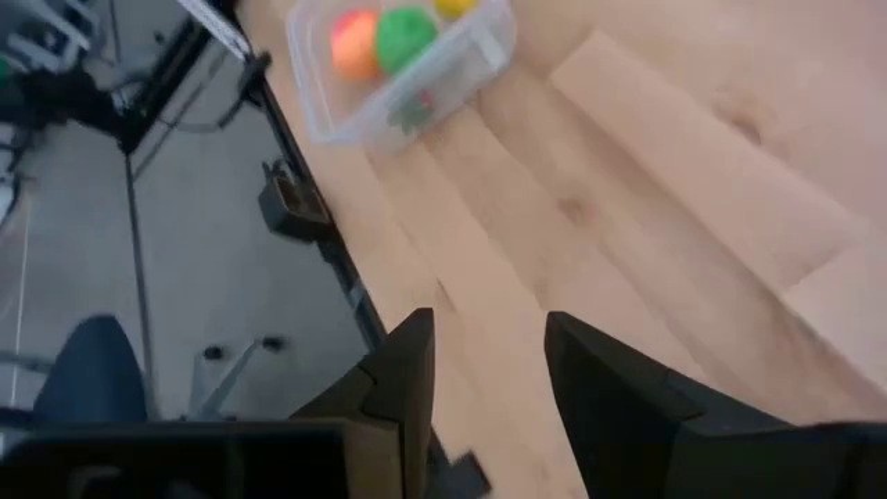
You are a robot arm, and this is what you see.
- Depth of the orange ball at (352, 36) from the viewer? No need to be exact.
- ~364 millimetres
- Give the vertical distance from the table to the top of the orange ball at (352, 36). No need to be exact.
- ~50 millimetres
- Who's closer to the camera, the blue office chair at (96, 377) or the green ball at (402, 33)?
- The green ball
